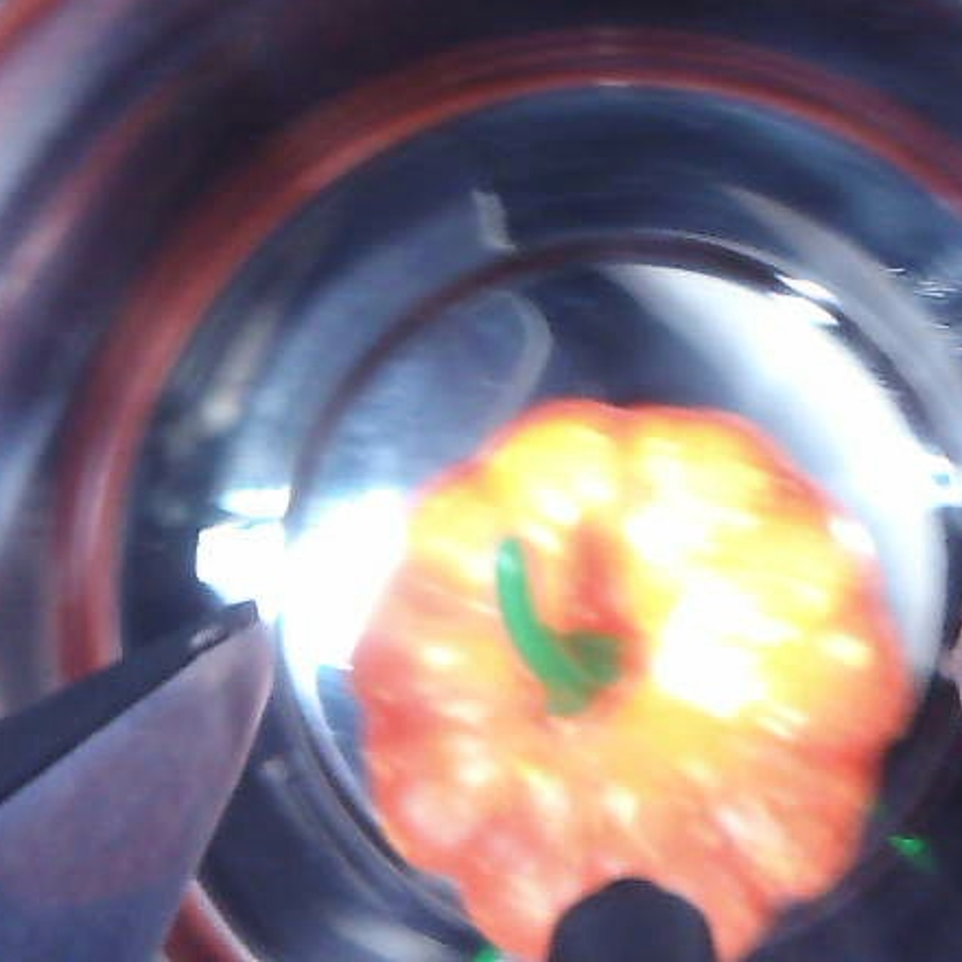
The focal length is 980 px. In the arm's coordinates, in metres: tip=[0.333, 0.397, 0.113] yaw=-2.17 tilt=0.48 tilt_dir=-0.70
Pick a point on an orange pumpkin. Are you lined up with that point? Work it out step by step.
Orange pumpkin: at (643, 702)
Where the gripper would land: (615, 624)
Error right in the image: about 0.003 m
Error up in the image: about -0.009 m
Image right, in the arm's axes = (cos(yaw), sin(yaw)) = (cos(-2.17), sin(-2.17)) = (-0.564, -0.826)
Image up, in the arm's axes = (-sin(yaw), cos(yaw)) = (0.826, -0.564)
Move = error right * image right + error up * image up = 0.003 * (-0.564, -0.826) + (-0.009) * (0.826, -0.564) = (-0.009, 0.003) m
Goal = tip + move = (0.333, 0.397) + (-0.009, 0.003) = (0.324, 0.400) m
Length of the move = sqrt((-0.009)^2 + 0.003^2) = 0.009 m
Lined up (within 0.02 m)? 0.009 < 0.02, so yes
